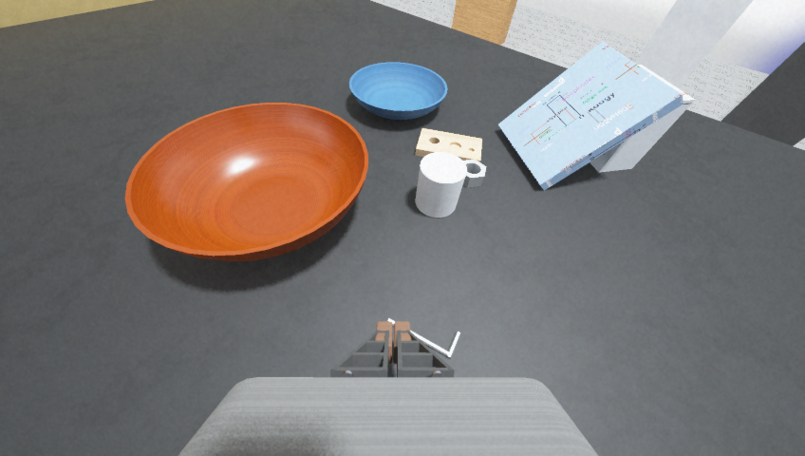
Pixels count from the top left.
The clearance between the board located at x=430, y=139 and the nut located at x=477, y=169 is 6 mm.
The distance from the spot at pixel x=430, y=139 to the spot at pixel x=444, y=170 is 102 mm.
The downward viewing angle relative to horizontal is 53°.
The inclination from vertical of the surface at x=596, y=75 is 43°.
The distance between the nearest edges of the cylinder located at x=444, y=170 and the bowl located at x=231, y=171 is 43 mm.
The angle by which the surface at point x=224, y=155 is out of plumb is 43°.
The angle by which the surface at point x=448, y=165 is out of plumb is 90°.
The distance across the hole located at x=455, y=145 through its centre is 13 mm.
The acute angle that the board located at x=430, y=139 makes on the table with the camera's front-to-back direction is 82°.
